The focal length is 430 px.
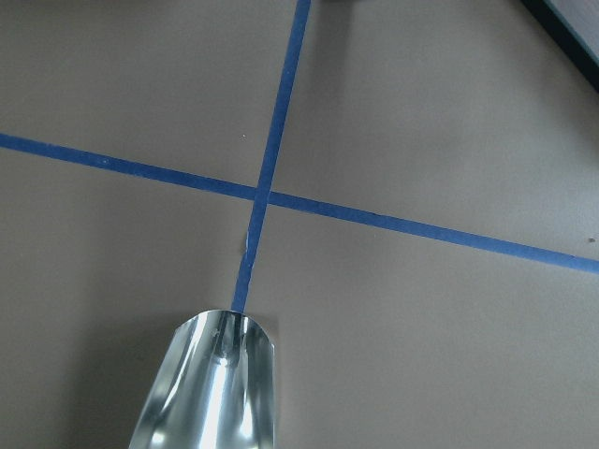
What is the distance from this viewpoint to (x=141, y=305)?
32.2cm

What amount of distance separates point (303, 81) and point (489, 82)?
145 millimetres

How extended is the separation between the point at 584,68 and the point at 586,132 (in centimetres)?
4.9

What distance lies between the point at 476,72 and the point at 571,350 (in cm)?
23.0

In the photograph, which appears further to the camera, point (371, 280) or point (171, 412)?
point (371, 280)

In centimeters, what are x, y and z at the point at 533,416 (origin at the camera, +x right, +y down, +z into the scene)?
(18.2, 15.2, 33.8)

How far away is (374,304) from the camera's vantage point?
0.33 meters

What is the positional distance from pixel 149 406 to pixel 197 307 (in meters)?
0.07

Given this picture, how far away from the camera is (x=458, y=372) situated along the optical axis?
0.34m

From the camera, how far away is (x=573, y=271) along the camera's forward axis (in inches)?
13.36

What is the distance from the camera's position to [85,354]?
32.0 centimetres

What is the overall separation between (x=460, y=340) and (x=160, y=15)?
0.34m

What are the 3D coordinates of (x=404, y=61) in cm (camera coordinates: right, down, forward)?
(8.0, -12.4, 33.2)

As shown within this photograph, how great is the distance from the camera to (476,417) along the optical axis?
33.6 centimetres

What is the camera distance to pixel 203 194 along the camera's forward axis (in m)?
0.32

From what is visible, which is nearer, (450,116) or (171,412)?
(171,412)

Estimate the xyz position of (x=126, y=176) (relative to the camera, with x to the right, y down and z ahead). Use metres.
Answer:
(-0.129, -0.035, 0.322)

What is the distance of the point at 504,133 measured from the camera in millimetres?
336

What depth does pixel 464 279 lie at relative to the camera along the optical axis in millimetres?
335

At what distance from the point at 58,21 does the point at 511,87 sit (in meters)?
0.35

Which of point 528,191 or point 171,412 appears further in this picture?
point 528,191
